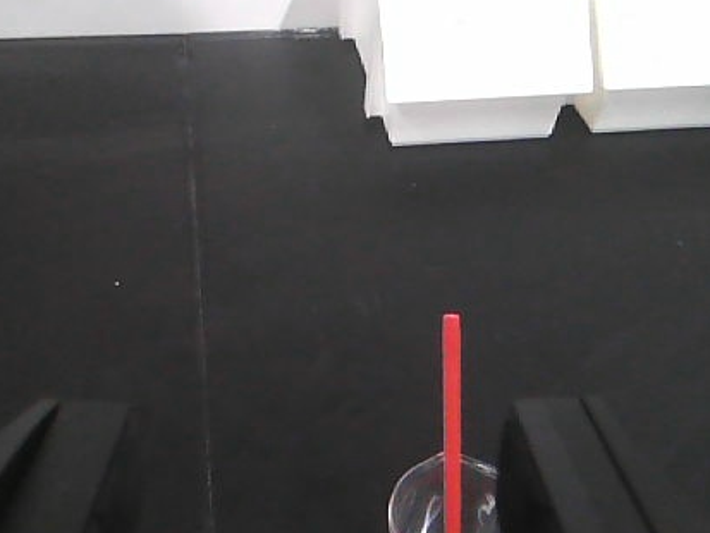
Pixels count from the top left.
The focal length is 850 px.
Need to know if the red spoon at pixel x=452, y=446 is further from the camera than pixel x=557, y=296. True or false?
false

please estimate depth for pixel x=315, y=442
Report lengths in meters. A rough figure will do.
Looks like 0.44 m.

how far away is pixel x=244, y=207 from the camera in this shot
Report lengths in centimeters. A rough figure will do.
58 cm.

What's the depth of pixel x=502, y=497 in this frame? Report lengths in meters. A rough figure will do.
About 0.11 m.

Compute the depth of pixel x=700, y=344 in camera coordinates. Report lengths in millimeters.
It's 509 mm away.

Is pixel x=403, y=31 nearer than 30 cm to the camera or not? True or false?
false

